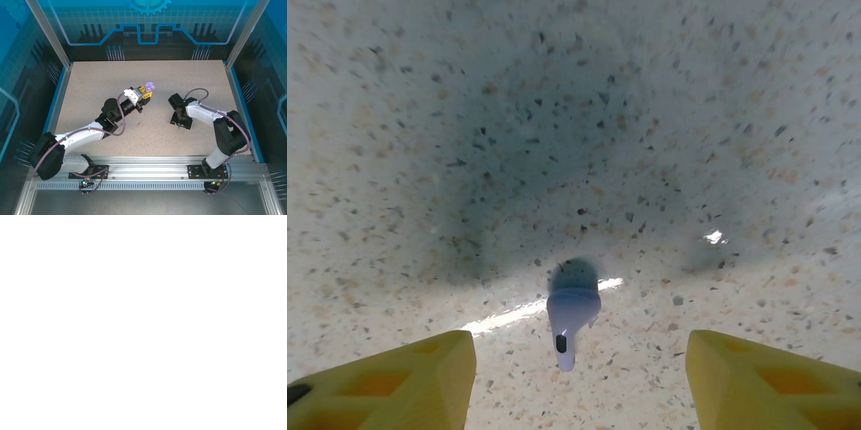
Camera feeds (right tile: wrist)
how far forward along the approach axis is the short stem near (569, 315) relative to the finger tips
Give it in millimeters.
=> 12 mm
